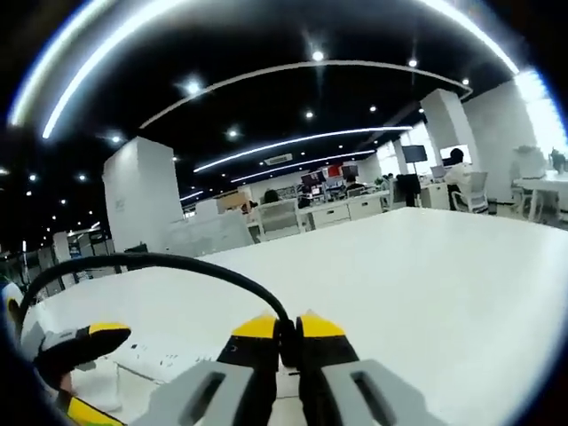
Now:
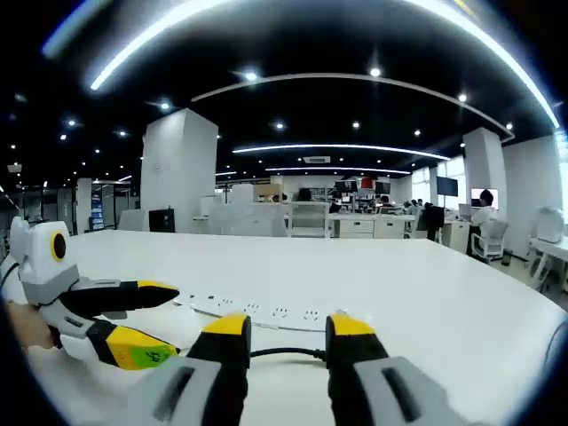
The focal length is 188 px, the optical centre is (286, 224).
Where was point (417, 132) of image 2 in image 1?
[373, 109]
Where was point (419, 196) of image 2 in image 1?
[388, 170]
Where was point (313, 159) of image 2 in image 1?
[275, 159]
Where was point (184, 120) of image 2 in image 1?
[136, 149]
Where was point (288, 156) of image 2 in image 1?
[250, 163]
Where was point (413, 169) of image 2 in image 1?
[376, 147]
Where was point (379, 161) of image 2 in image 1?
[341, 146]
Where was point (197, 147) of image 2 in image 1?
[155, 174]
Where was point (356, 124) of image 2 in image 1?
[309, 114]
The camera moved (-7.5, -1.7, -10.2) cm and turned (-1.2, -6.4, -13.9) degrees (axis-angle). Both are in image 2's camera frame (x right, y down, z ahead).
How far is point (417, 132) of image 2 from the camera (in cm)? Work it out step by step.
In image 1: (373, 109)
Lens distortion: too large to triangulate
Depth ≈ 329.7 cm
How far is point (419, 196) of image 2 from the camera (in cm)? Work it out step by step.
In image 1: (388, 170)
Lens distortion: too large to triangulate
Depth ≈ 483.2 cm
